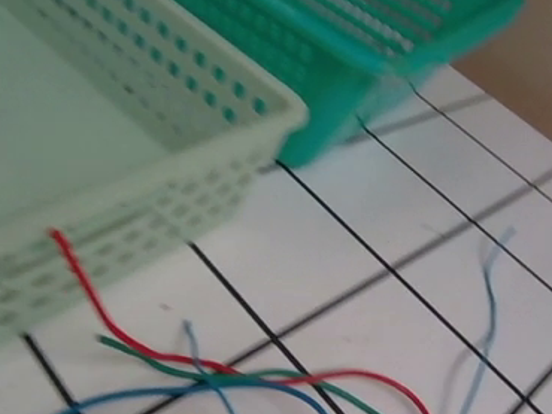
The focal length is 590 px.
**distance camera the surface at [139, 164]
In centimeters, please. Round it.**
34 cm.

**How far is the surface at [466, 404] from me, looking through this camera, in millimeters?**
295 mm.

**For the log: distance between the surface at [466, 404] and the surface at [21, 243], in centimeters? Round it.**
23 cm.

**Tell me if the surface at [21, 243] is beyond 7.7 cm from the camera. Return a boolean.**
True

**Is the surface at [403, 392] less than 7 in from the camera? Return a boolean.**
False

